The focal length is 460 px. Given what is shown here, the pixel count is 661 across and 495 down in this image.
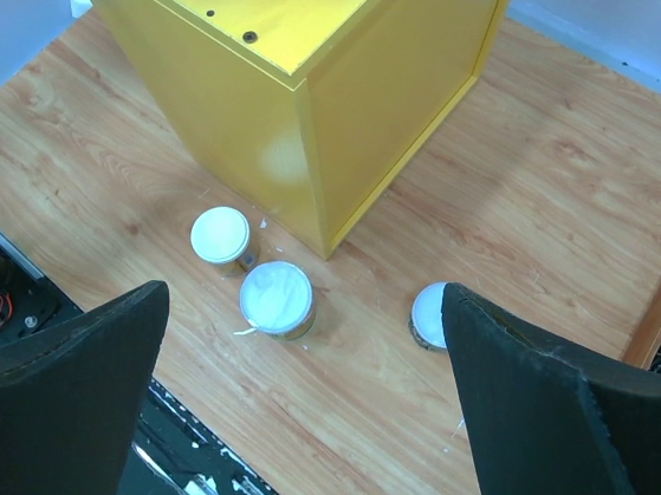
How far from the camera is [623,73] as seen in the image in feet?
2.144

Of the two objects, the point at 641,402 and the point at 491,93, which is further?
the point at 491,93

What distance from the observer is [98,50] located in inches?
27.74

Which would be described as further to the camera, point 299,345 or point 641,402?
point 299,345

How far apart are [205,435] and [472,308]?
478mm

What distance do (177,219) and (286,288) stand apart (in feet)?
0.710

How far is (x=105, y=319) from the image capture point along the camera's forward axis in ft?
0.367

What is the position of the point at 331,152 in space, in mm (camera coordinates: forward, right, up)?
(373, 1, 77)

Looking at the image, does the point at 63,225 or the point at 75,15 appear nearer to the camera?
the point at 63,225

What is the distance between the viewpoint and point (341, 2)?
0.861 feet

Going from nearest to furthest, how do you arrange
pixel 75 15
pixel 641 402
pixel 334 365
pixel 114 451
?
1. pixel 641 402
2. pixel 114 451
3. pixel 334 365
4. pixel 75 15

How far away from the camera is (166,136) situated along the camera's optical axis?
64.7 cm

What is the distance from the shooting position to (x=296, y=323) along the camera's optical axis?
46.9 cm

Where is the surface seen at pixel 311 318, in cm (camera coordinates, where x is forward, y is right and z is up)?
(51.2, -2.1, -7.8)

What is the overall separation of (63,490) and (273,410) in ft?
1.473

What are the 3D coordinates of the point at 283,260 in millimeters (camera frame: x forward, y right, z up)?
(580, -60, -16)

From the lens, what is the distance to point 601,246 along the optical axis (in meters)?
0.567

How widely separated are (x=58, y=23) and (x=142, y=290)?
2.769 ft

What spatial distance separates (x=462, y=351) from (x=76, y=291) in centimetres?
57.8

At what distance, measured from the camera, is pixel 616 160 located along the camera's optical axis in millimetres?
603

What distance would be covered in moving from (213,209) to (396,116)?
0.751 feet

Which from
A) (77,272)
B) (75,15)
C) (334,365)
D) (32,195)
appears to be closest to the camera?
(334,365)

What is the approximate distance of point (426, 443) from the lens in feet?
1.658
